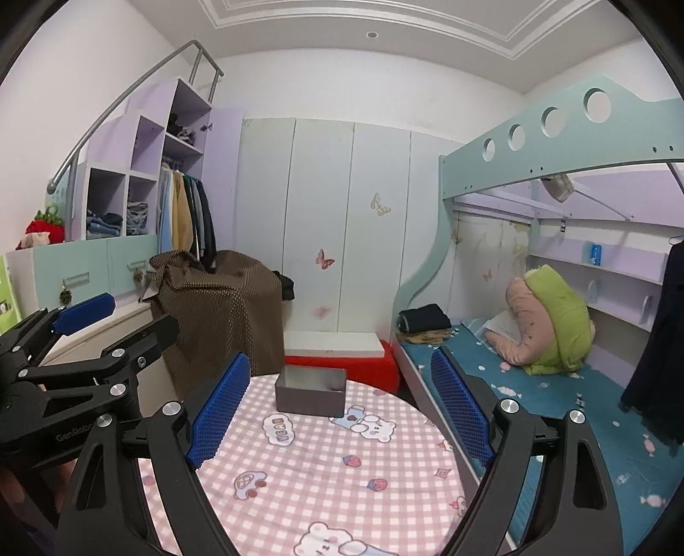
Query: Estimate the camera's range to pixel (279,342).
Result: It's 141.4 cm away.
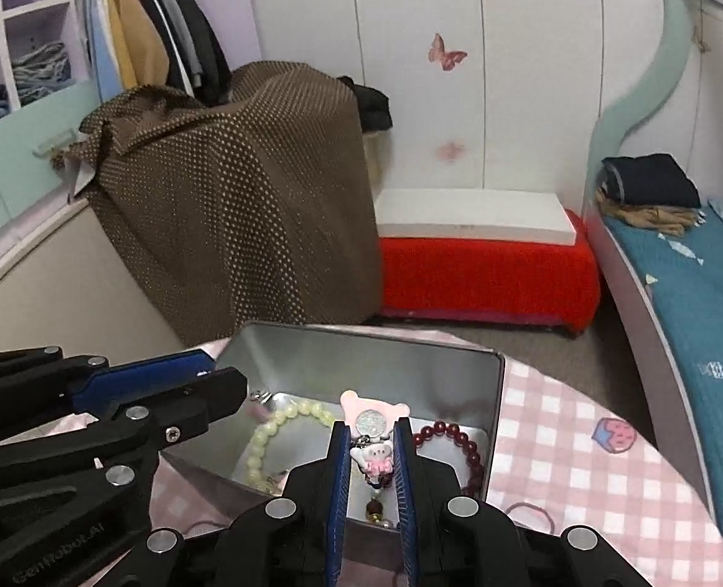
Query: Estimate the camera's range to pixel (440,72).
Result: It's 112.2 cm away.
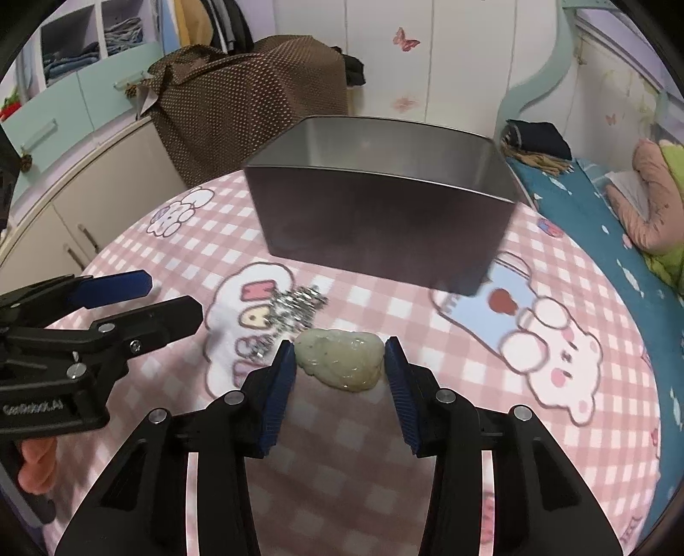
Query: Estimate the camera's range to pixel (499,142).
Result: It's 102.1 cm away.
